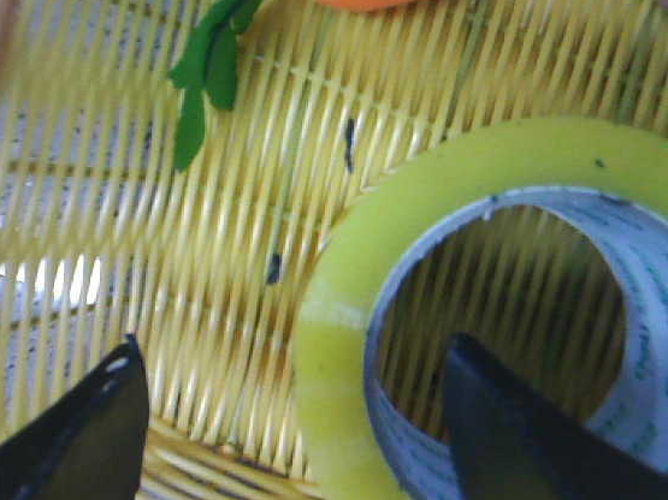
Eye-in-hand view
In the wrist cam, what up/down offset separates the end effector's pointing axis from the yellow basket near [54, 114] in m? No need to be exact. 0.04 up
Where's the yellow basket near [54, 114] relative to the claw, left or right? left
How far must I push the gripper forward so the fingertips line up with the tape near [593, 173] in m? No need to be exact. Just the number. 0.02
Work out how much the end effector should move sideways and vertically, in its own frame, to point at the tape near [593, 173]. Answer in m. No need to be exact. 0.06 right; 0.04 up
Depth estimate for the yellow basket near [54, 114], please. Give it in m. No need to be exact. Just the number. 0.15
